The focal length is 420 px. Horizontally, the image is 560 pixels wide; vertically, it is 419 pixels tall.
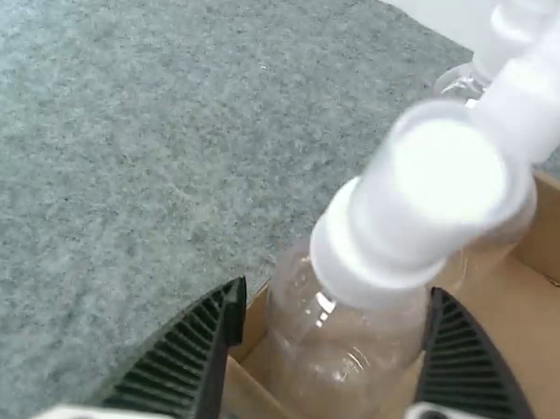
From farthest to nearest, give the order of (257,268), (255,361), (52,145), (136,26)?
(136,26) → (52,145) → (257,268) → (255,361)

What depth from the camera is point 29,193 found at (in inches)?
9.59

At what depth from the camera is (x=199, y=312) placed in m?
0.111

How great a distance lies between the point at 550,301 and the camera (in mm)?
223

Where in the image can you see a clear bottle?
(339,355)

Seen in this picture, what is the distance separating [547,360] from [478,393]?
0.153m

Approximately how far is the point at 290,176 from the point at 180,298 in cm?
10.7

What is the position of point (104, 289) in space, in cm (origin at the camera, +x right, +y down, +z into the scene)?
(-8.7, 4.0, 21.1)

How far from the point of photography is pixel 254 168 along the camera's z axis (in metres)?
0.272

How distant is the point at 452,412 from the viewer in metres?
0.078

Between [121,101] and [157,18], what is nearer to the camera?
[121,101]

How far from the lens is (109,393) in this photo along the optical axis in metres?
0.080

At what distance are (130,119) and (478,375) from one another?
10.56 inches

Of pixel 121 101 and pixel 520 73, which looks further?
pixel 121 101

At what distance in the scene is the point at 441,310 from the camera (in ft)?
0.367

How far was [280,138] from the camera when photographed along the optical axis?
0.964 feet

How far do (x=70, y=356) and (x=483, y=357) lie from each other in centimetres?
17.1

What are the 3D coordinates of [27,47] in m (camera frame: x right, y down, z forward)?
(-0.200, -0.128, 0.335)
